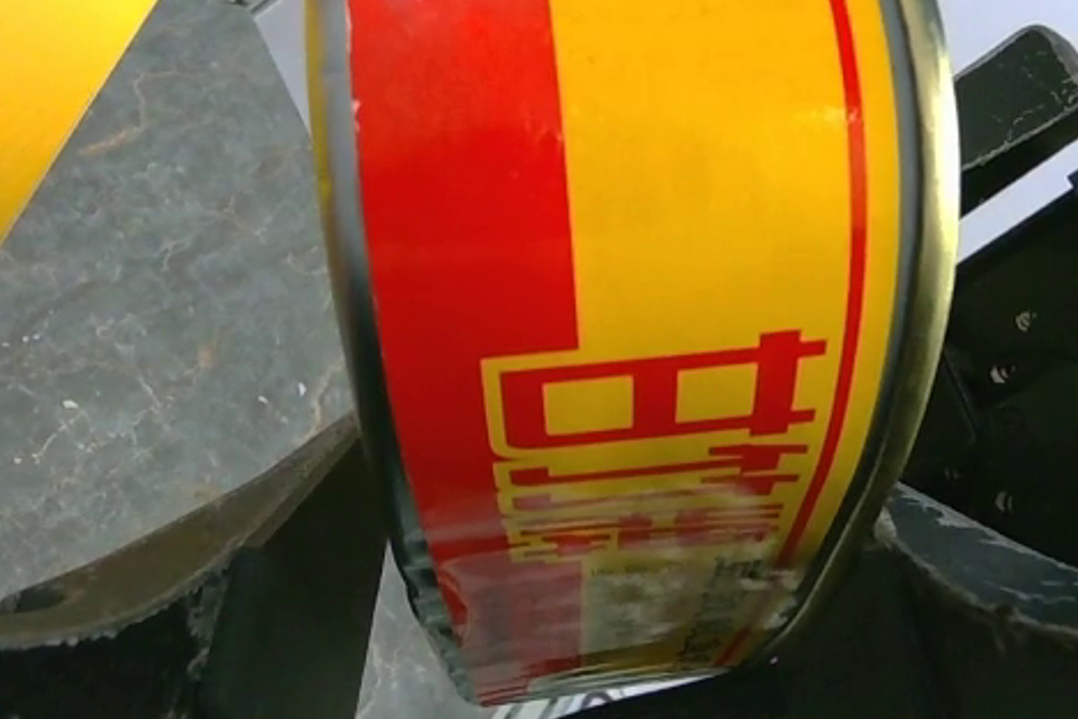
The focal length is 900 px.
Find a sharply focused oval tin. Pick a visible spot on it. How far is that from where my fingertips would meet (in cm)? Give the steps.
Where the fingertips would meet: pixel (566, 405), depth ≈ 14.9 cm
Sharply focused oval tin: pixel (636, 107), depth ≈ 6.8 cm
Forward = object depth - fingertip depth = 6.8 - 14.9 = -8.1 cm
Right of the fingertips ≈ 0.7 cm
Down from the fingertips ≈ -3.3 cm
Distance = √(forward² + right² + down²) = √((-8.1)² + 0.7² + (-3.3)²) = 8.8 cm
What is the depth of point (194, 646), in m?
0.070
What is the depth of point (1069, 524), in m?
0.154
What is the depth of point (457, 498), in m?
0.078
